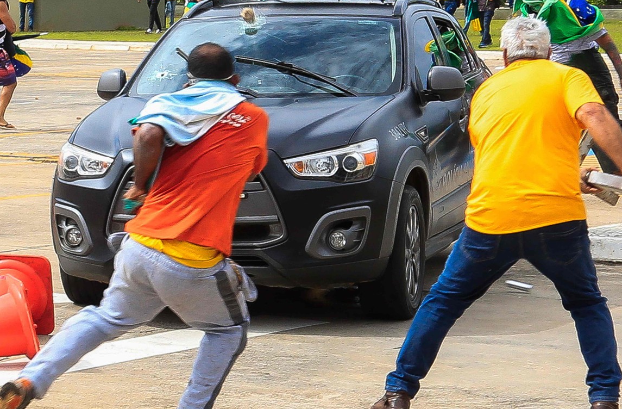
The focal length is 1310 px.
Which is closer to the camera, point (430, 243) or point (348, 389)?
point (348, 389)

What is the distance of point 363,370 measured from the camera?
19.6ft

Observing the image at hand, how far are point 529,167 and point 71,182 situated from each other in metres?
2.79

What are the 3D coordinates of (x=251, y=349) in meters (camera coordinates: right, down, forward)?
(-0.29, 0.70, 6.33)

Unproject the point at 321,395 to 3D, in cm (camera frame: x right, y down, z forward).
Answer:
(5, 80, 552)

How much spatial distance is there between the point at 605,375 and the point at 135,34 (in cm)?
3361

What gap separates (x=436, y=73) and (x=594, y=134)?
8.33 ft

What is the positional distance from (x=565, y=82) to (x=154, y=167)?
163 centimetres

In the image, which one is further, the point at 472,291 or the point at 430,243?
the point at 430,243

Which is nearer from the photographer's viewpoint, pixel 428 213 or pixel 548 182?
pixel 548 182

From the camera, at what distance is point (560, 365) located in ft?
19.9

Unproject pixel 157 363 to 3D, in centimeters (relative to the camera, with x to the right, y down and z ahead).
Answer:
(-71, 73, 604)

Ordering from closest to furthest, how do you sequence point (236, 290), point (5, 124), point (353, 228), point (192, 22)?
point (236, 290) → point (353, 228) → point (192, 22) → point (5, 124)

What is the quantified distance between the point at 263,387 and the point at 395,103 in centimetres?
223

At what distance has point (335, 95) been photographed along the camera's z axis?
744cm

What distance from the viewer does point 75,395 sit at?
552 cm

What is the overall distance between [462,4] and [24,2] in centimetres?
1446

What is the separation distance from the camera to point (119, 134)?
22.7ft

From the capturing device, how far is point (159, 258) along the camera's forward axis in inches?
184

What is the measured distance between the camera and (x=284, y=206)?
656 cm

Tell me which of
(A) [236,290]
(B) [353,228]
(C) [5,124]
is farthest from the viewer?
(C) [5,124]

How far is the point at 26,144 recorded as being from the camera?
14.9m

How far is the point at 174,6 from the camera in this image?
3825 centimetres
